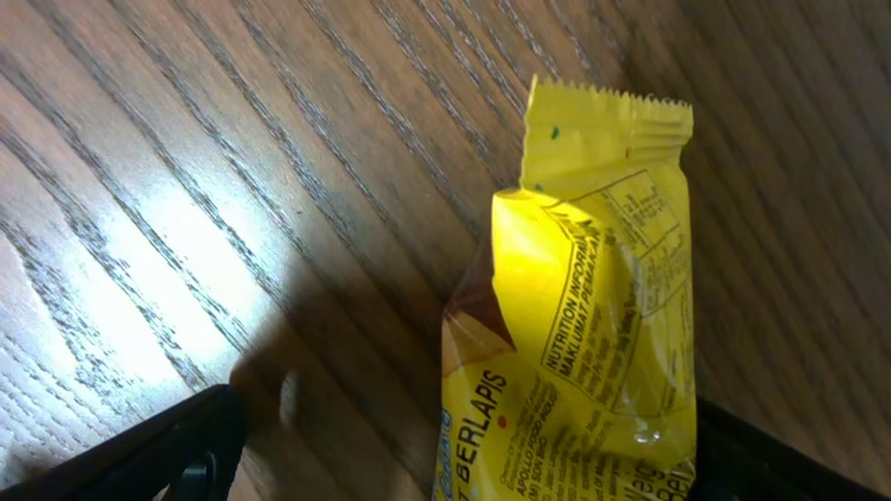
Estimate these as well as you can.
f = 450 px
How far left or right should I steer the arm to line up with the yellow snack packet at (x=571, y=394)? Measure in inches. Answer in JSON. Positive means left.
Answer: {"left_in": -0.8}
